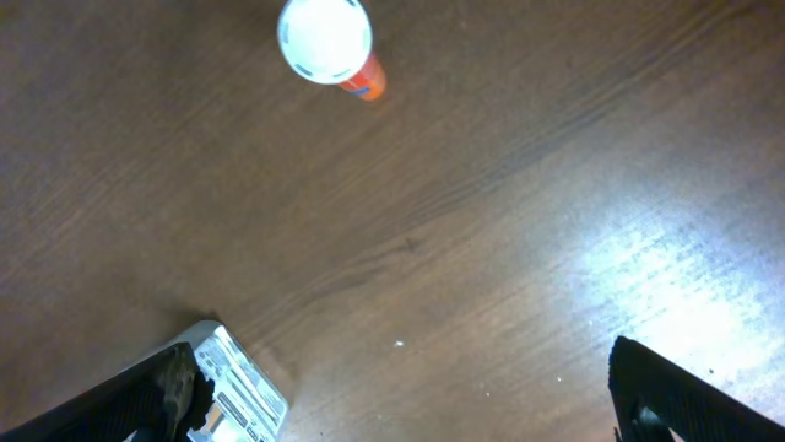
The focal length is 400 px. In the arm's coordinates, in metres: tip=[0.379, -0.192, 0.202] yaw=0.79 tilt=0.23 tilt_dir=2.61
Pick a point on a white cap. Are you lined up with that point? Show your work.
White cap: pixel (325, 37)
Going straight down, the gripper lands at: (407, 210)
Gap right in the image ≈ -0.029 m
Gap up in the image ≈ 0.091 m
Image right, in the arm's axes = (cos(yaw), sin(yaw)) = (cos(0.79), sin(0.79)) = (0.704, 0.710)
Image up, in the arm's axes = (-sin(yaw), cos(yaw)) = (-0.710, 0.704)
Move = gap right × image right + gap up × image up = -0.029 × (0.704, 0.710) + 0.091 × (-0.710, 0.704) = (-0.085, 0.043) m
Goal = tip + move = (0.379, -0.192) + (-0.085, 0.043) = (0.294, -0.149) m
Length of the move = √((-0.085)² + 0.043²) = 0.095 m
Lined up (within 0.02 m)? 0.095 ≥ 0.02, so no
